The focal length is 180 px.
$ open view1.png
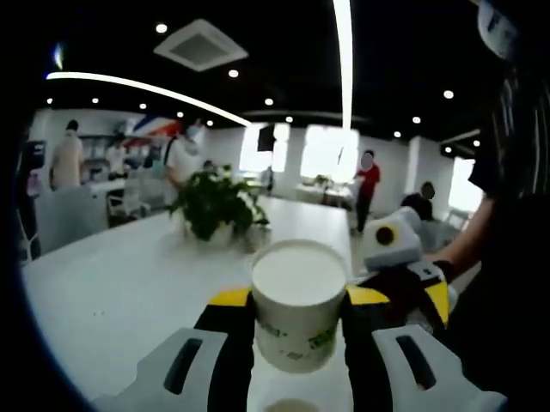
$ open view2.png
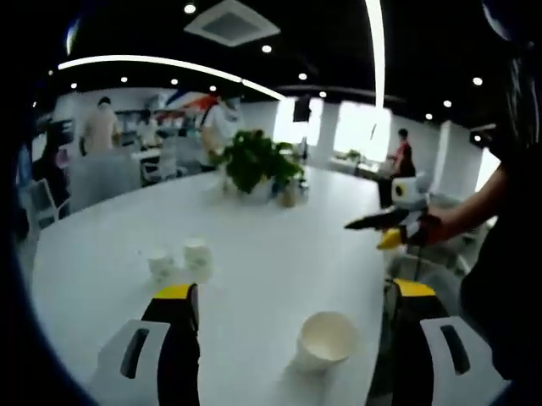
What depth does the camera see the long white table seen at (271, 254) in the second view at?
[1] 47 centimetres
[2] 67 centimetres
[1]
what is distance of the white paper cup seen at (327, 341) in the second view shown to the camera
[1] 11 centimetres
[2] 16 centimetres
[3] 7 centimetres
[2]
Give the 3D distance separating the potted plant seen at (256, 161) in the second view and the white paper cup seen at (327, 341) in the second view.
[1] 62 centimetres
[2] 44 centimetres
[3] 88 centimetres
[1]
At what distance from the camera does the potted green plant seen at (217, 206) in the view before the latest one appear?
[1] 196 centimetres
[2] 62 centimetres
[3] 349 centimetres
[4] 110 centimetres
[2]
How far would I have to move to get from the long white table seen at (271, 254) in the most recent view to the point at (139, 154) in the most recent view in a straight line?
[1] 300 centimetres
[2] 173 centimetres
[1]
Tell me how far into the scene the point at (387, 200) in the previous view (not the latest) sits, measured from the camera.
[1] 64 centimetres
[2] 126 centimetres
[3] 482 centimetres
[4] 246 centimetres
[3]
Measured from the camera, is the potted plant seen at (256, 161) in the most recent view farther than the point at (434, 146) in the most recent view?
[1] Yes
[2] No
[2]
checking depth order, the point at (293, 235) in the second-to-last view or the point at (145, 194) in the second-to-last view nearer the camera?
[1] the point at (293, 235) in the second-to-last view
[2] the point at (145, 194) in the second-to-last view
[1]
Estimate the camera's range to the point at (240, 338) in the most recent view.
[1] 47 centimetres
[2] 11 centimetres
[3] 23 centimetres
[3]
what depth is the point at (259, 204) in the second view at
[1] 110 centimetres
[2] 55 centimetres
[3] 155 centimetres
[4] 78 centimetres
[4]
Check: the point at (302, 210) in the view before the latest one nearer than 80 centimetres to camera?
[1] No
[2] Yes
[1]
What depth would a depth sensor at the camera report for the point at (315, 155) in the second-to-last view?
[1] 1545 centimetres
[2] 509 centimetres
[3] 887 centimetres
[2]
